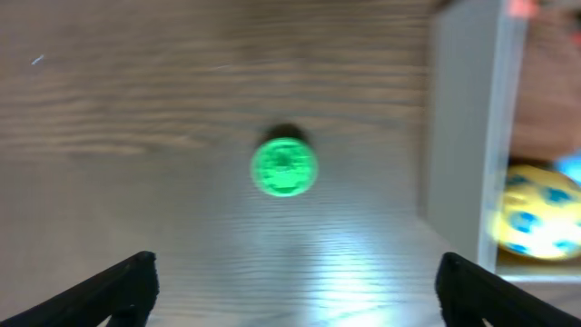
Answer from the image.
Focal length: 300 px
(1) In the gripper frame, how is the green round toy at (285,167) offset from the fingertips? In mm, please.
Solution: Move the gripper 6mm left, 43mm down and 157mm forward.
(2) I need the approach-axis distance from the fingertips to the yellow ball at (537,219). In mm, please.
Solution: Estimated 77mm.
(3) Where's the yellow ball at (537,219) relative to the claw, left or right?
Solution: The yellow ball at (537,219)? right.
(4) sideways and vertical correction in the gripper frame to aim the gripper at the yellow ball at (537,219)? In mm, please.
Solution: In the gripper's own frame, pointing the fingers straight at the yellow ball at (537,219) calls for a shift of 152mm right and 38mm down.
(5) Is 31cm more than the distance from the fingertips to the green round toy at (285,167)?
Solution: Yes.
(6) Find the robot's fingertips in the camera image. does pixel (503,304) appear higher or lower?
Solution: In the camera image, pixel (503,304) appears lower than the robot's fingertips.
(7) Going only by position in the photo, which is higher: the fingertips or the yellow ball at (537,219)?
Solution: The yellow ball at (537,219) is higher in the photo.
